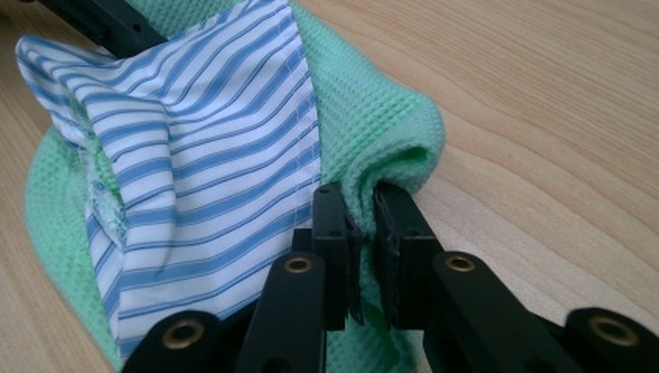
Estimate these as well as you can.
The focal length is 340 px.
Determine whether the green cloth near (x=373, y=117) is located at a distance greater than 0.057 m from the camera. Write 1 for yes and 0 for no.
Answer:
1
Need depth of the spot at pixel (x=345, y=69) from the camera. (in metres) Tell me briefly.
Answer:
Roughly 0.113 m.
Tell me: the spot at pixel (x=578, y=94) or the spot at pixel (x=302, y=176), which is nearer the camera? Tell me briefly.
Answer:
It looks like the spot at pixel (x=302, y=176) is nearer.
Please compute the straight-line distance between the green cloth near (x=373, y=117) and the striped cloth near (x=202, y=140). (in metres) Tell me briefly.
Answer:
Somewhere around 0.064 m.
In the actual world, the spot at pixel (x=578, y=94) is how far from the spot at pixel (x=339, y=170) in metres? Tell me briefly.
Answer:
Around 0.121 m.
